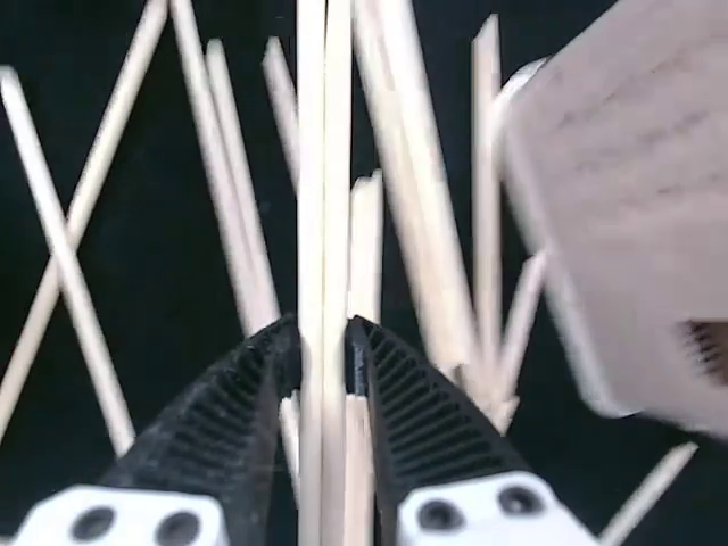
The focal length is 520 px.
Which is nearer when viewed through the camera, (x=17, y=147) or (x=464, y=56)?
(x=17, y=147)

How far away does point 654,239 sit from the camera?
15.3cm

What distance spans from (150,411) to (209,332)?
0.032 m

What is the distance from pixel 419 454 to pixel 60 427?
0.452 feet

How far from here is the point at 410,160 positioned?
198 millimetres

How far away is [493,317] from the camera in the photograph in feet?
0.659

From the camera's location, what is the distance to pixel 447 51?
0.668 feet

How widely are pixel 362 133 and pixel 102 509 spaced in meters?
0.153

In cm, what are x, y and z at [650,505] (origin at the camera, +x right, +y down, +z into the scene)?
(11.9, 9.7, 20.9)

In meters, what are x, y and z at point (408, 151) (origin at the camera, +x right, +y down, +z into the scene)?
(0.020, -0.044, 0.198)

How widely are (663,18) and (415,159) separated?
0.298 ft

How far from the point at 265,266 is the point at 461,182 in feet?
0.270

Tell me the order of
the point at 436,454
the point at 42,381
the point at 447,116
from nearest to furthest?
the point at 436,454 → the point at 42,381 → the point at 447,116

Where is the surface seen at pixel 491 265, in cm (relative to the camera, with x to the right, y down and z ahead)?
(5.3, 0.0, 20.2)

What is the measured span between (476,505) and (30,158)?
0.175 meters

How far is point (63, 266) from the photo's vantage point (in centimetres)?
17.3

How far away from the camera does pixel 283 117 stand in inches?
7.52

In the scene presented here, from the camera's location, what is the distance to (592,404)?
207 millimetres

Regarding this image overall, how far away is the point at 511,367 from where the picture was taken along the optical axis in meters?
0.200

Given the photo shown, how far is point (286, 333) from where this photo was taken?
0.404 feet

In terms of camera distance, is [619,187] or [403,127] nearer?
[619,187]

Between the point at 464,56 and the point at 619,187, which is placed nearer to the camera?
the point at 619,187

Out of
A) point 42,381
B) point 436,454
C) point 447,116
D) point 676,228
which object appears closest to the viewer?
point 436,454
